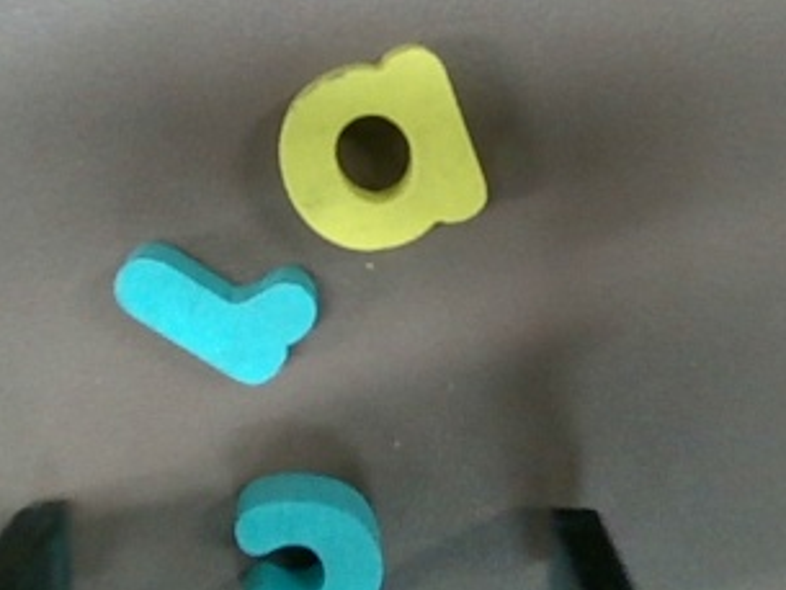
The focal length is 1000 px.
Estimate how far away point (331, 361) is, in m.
0.145
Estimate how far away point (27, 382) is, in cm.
14.4
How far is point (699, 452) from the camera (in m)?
0.151
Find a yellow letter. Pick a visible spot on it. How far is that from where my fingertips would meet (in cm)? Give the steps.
Where the fingertips would meet: at (308, 545), depth ≈ 16.4 cm
Yellow letter: at (405, 91), depth ≈ 13.1 cm
Forward = object depth - fingertip depth = 13.1 - 16.4 = -3.3 cm
Right of the fingertips ≈ 1.5 cm
Down from the fingertips ≈ -7.2 cm
Straight-line distance = sqrt(forward^2 + right^2 + down^2) = sqrt((-3.3)^2 + 1.5^2 + (-7.2)^2) = 8.1 cm
